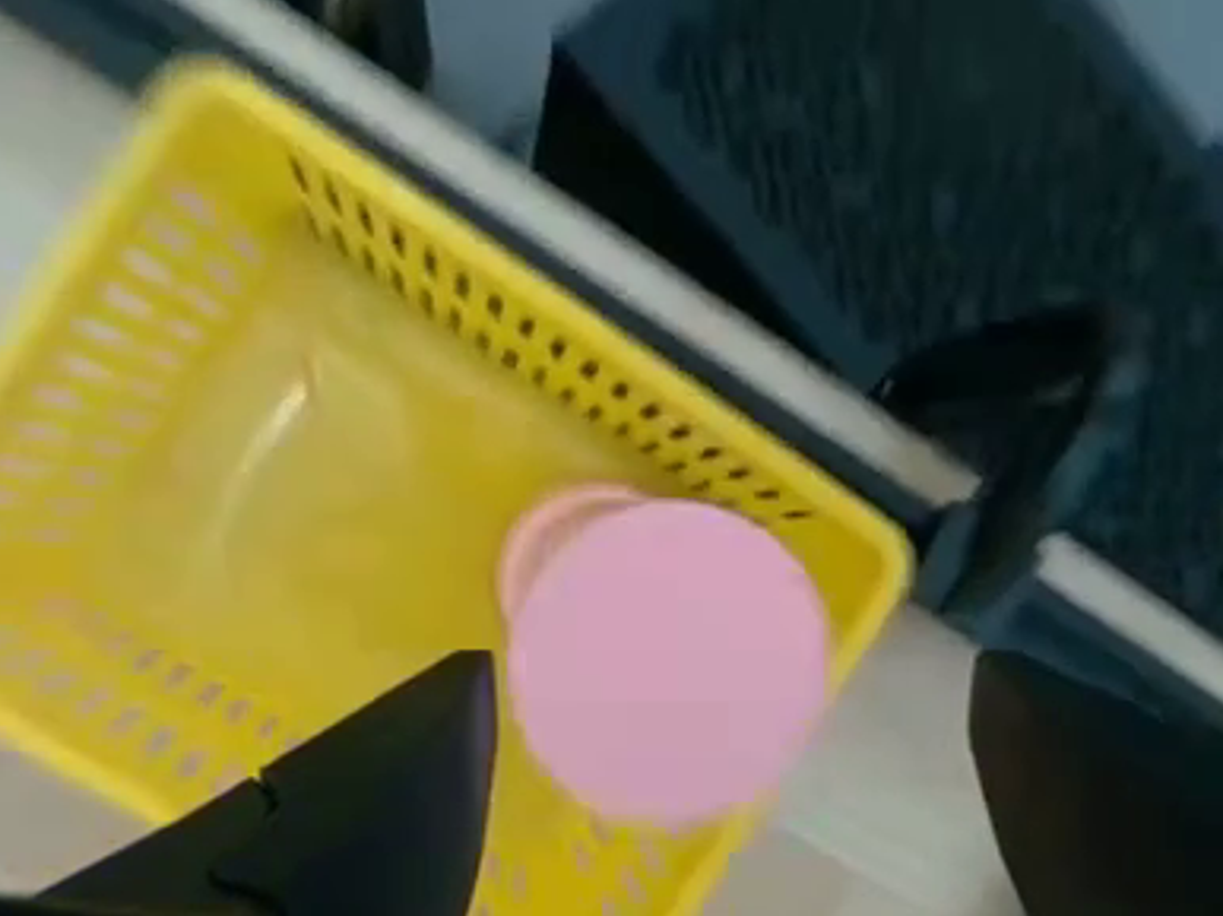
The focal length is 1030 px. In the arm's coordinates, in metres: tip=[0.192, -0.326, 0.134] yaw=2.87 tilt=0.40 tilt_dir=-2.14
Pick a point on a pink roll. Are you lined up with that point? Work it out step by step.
Pink roll: at (666, 654)
Spot straight below the gripper: (688, 664)
Offset right in the image ≈ -0.003 m
Offset up in the image ≈ 0.001 m
Image right, in the arm's axes = (cos(yaw), sin(yaw)) = (cos(2.87), sin(2.87)) = (-0.963, 0.268)
Image up, in the arm's axes = (-sin(yaw), cos(yaw)) = (-0.268, -0.963)
Move = offset right × image right + offset up × image up = -0.003 × (-0.963, 0.268) + 0.001 × (-0.268, -0.963) = (0.003, -0.002) m
New position = tip + move = (0.192, -0.326) + (0.003, -0.002) = (0.195, -0.328) m
Distance to move = √(0.003² + (-0.002)²) = 0.004 m
Lined up (within 0.02 m)? 0.004 < 0.02, so yes
